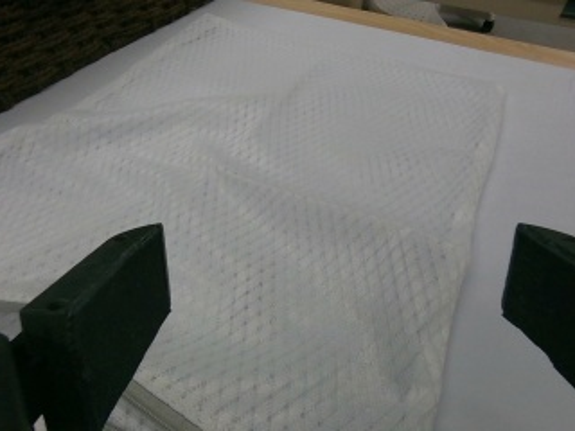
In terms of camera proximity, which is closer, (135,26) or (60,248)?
(60,248)

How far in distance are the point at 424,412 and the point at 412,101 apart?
0.718ft

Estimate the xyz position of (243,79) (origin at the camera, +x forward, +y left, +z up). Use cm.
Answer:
(30.7, 3.4, 10.6)

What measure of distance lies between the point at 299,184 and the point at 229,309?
86 mm

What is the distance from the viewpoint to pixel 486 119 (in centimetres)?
27.2

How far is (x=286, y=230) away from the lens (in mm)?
202

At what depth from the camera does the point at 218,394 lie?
14.8 centimetres

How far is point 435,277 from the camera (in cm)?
18.2

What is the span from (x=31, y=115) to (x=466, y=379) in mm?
308

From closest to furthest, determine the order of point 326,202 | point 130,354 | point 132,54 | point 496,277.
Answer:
point 130,354 < point 496,277 < point 326,202 < point 132,54

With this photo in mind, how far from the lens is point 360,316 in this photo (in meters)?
0.170

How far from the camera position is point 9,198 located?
21.8 cm

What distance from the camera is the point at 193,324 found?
168 mm

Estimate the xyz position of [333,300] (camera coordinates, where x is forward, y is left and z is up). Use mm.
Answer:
(175, -21, -38)

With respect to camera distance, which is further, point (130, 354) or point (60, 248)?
point (60, 248)

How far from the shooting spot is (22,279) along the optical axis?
7.21 inches

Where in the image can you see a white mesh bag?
(281, 180)

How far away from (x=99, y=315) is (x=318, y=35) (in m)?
0.359
